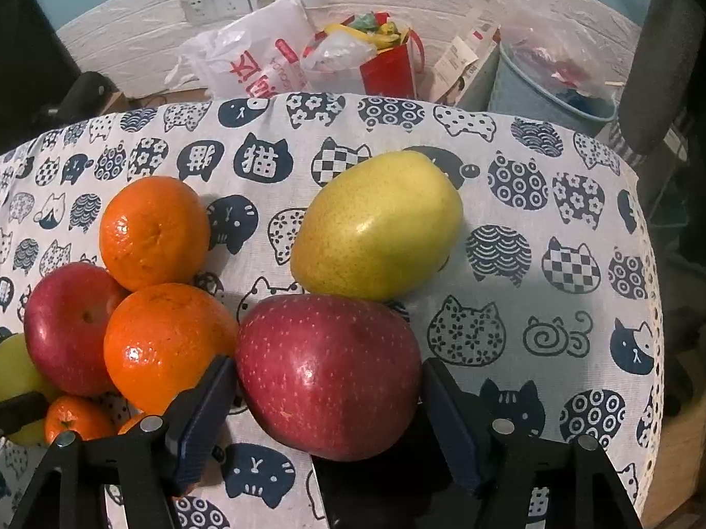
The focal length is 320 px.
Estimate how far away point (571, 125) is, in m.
0.336
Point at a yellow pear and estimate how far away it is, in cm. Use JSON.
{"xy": [381, 226], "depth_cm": 11.1}
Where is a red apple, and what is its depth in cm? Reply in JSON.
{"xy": [327, 368], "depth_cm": 9.1}
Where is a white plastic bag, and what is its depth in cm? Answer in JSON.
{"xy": [253, 56], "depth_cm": 48.7}
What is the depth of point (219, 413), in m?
0.093
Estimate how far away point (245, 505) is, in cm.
13.2
